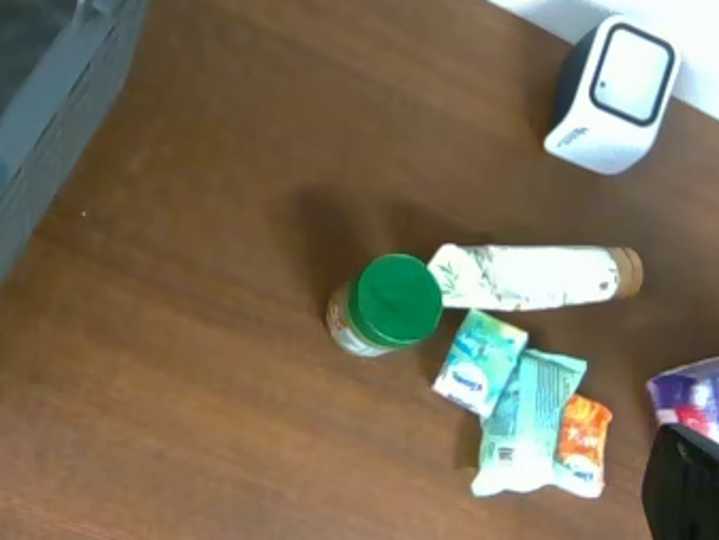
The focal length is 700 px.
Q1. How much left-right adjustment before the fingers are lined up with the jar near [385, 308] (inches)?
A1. Something like 2.1 inches to the right.

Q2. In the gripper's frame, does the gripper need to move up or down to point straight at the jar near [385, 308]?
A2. It's down in the gripper's frame.

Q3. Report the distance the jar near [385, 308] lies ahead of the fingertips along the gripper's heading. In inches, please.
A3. It's 13.9 inches.

